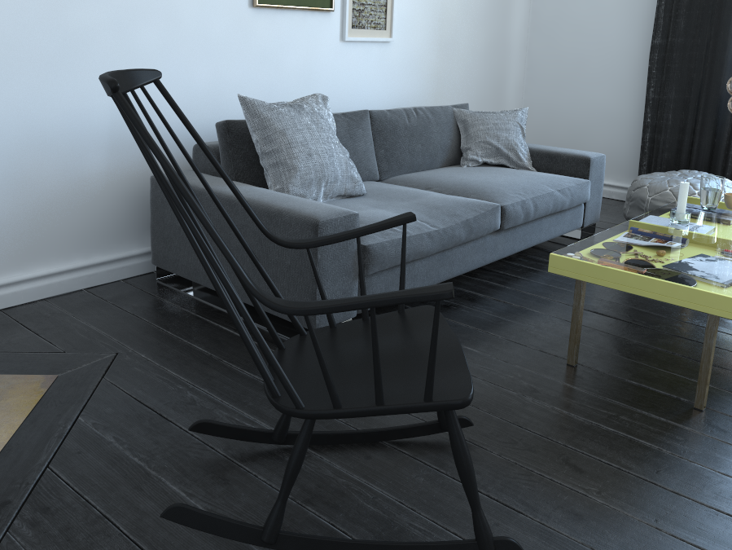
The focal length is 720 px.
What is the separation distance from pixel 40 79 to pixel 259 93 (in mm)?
1115

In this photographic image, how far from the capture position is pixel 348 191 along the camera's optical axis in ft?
10.3

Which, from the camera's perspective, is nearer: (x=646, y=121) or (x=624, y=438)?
(x=624, y=438)

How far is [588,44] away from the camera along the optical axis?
5.08 metres

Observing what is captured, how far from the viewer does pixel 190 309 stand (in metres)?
2.91

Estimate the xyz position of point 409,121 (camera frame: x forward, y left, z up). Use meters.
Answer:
(3.88, -0.24, 0.84)

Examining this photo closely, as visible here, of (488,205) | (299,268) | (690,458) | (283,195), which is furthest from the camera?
(488,205)

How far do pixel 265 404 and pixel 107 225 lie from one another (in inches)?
52.9

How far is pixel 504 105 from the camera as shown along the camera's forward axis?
210 inches

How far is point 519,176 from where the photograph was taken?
12.5 feet

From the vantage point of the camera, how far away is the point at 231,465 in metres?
1.91

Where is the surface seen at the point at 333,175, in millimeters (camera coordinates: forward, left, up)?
(3037, 139, 425)

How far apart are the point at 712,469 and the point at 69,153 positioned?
2523 millimetres

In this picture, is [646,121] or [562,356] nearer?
[562,356]

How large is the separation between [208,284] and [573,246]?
8.70 metres

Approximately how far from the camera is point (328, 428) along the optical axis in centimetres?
210

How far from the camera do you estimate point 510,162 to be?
13.6 ft

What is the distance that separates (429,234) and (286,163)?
2.14 ft

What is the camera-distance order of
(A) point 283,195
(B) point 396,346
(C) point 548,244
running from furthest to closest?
(C) point 548,244, (A) point 283,195, (B) point 396,346

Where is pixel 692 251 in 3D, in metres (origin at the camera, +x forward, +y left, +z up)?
(8.92, -4.03, 0.30)

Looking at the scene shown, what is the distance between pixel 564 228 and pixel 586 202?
0.27 m

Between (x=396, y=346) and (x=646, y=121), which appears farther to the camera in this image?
(x=646, y=121)

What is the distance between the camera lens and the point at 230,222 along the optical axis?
1.73 metres
